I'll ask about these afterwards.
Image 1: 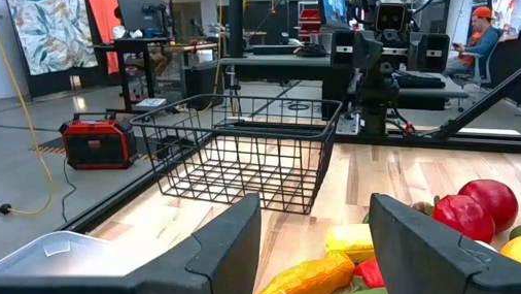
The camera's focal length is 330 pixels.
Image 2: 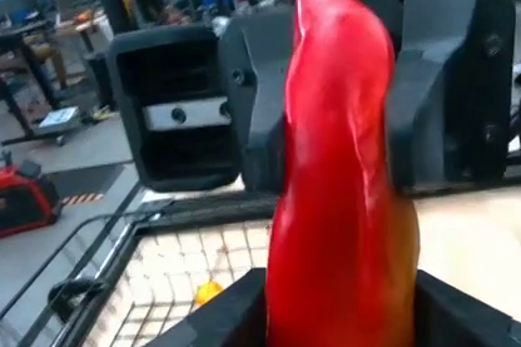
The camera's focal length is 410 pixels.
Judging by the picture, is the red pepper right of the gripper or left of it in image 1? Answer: Right.
